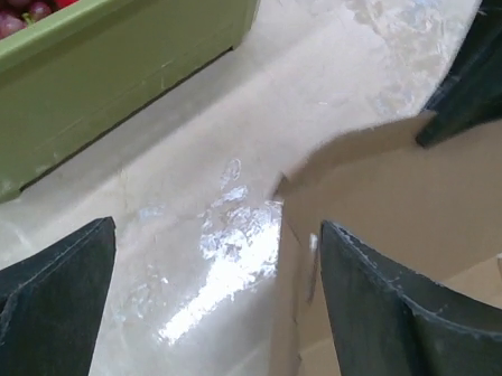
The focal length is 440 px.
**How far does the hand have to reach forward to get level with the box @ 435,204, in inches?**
3.1

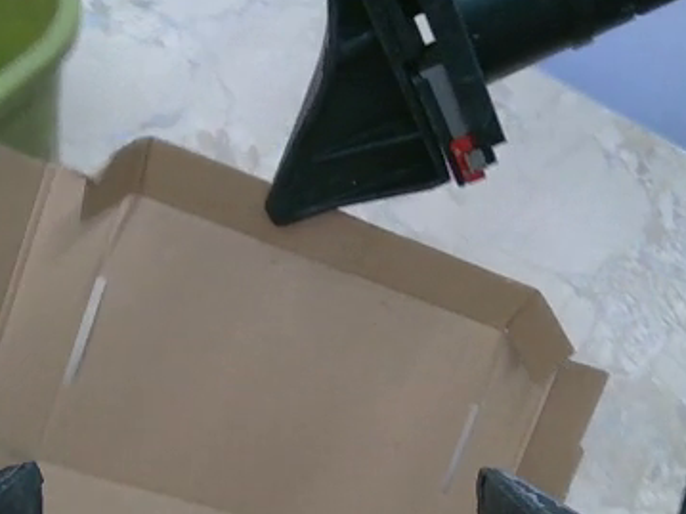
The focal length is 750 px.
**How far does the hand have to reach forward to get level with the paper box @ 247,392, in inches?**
5.6

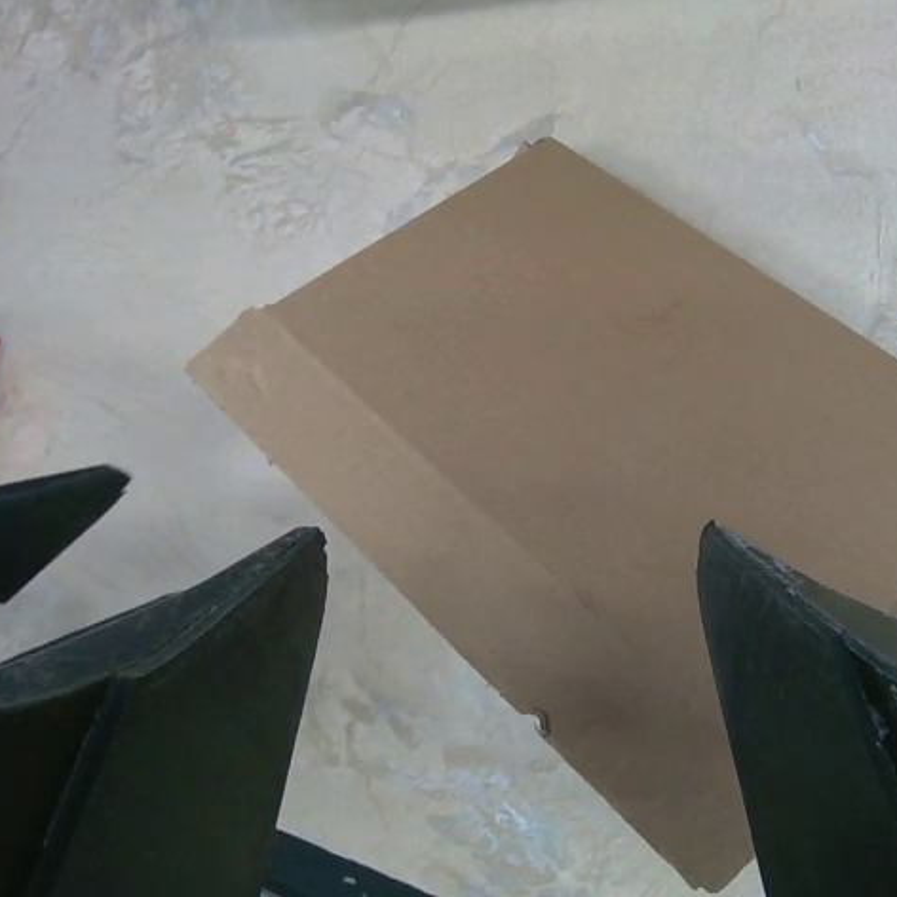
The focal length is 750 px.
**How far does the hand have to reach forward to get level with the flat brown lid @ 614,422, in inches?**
2.5

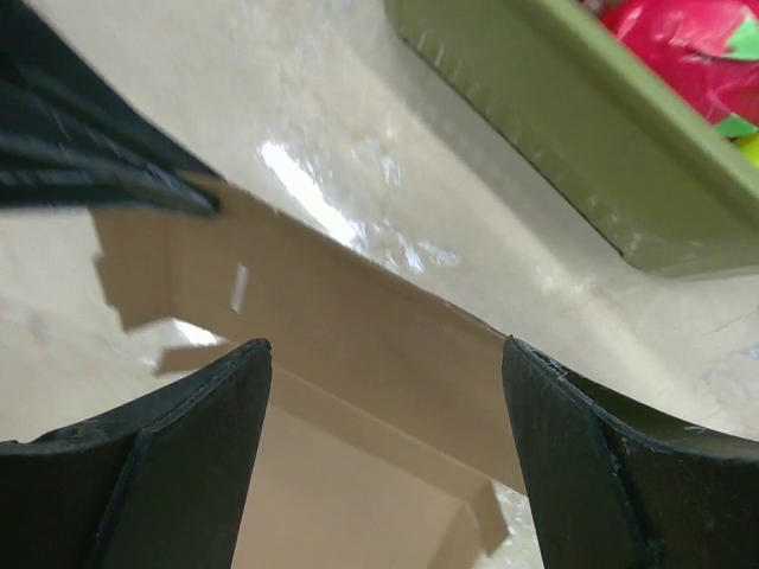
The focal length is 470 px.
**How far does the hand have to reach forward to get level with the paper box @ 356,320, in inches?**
1.9

